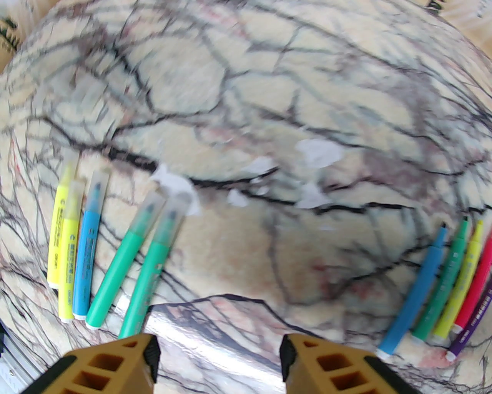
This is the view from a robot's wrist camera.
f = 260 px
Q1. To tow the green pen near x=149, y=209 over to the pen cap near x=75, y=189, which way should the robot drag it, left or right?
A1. Left

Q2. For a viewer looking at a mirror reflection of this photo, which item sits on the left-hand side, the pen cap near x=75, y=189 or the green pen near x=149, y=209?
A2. The green pen

